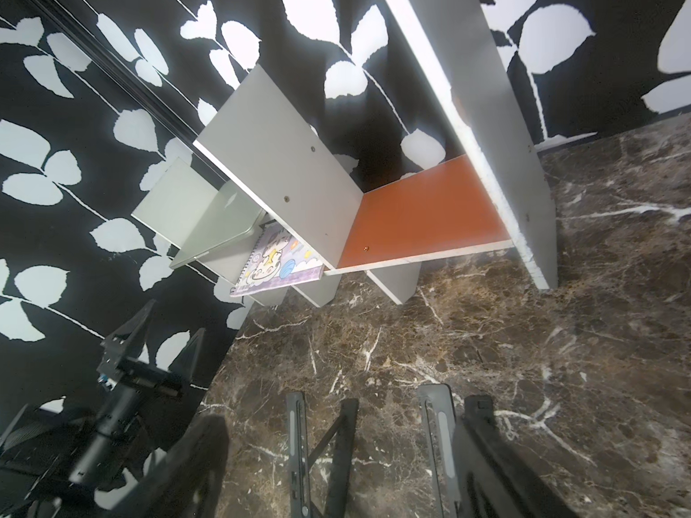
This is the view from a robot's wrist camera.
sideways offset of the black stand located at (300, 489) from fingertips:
43 mm left
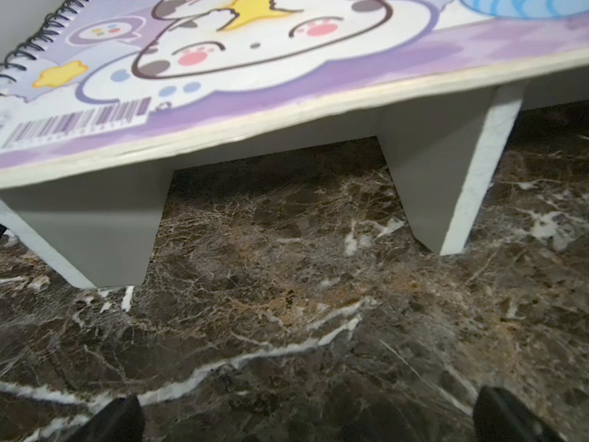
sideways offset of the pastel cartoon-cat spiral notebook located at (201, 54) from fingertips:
35 mm left
